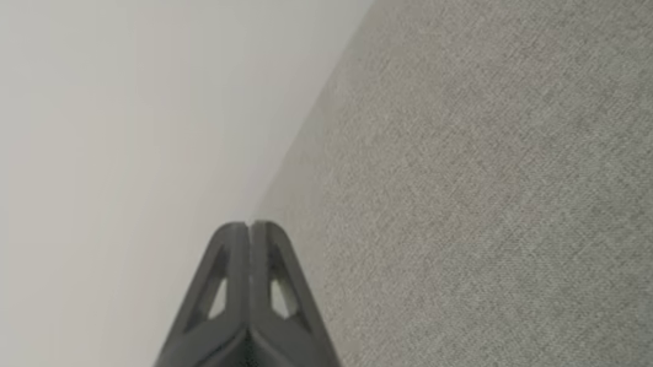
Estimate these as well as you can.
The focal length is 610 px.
(1) whether pixel (x=544, y=48) is farther from the viewer than pixel (x=641, y=296)
A: Yes
B: No
Solution: A
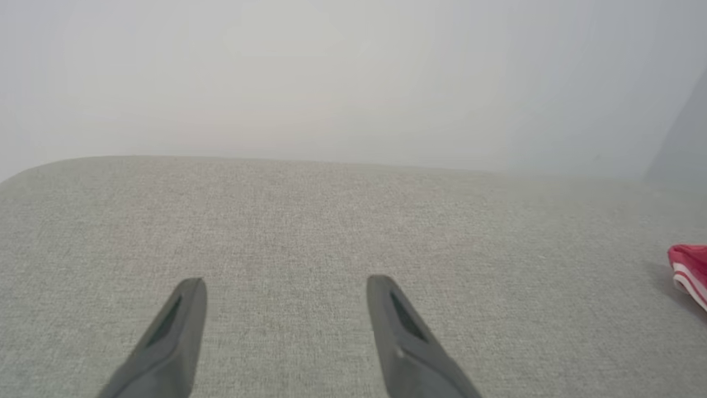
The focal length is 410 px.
(2) whether pixel (x=360, y=42) is farther from the viewer than pixel (x=639, y=376)
A: Yes
B: No
Solution: A
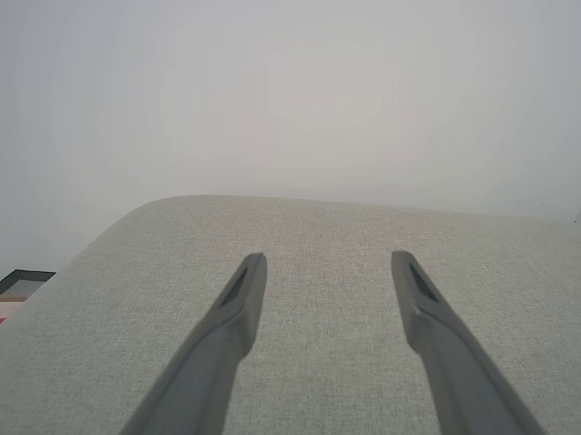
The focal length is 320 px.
(3) whether pixel (x=152, y=265) is farther from the viewer than pixel (x=58, y=116)
A: No
B: Yes
Solution: A
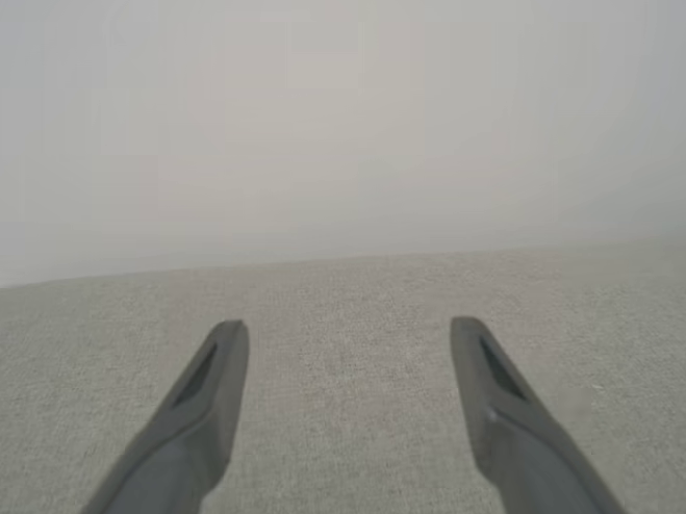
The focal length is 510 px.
(4) whether pixel (x=285, y=228) is farther from the viewer than pixel (x=225, y=59)
A: Yes
B: No
Solution: A
